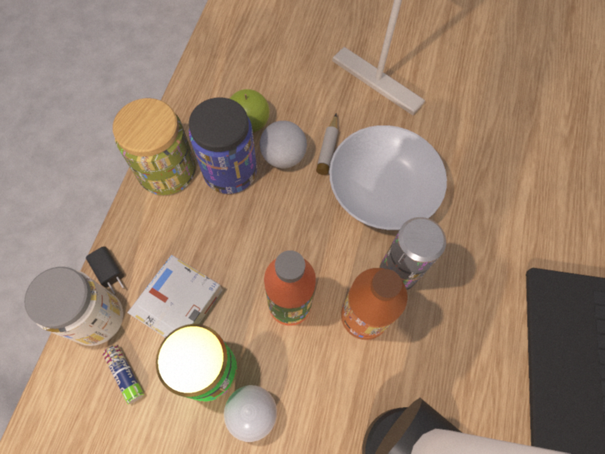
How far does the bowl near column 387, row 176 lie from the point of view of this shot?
0.708 m.
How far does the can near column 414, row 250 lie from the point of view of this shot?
0.528 m.
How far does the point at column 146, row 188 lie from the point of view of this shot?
0.681 m.
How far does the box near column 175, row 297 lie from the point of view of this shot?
0.609 m.
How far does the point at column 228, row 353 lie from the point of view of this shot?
0.518 m.
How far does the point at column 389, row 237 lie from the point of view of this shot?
0.677 m.
